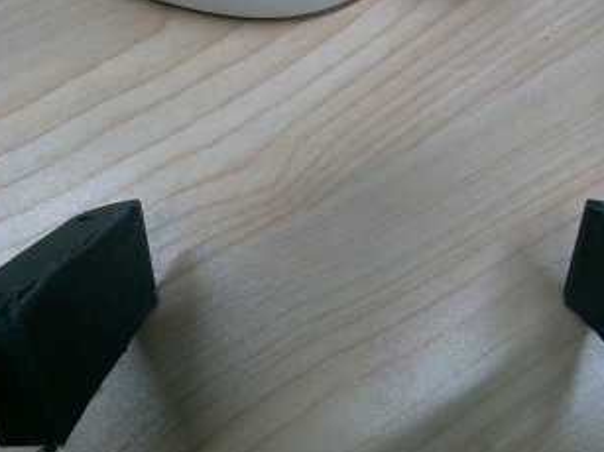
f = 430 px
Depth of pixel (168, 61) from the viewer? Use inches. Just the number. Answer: 4.9
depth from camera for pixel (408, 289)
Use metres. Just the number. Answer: 0.096
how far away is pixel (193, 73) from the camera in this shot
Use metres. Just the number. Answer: 0.123
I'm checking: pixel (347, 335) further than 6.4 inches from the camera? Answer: No
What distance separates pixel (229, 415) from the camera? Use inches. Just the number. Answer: 3.5
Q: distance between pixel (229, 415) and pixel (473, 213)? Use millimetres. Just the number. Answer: 72
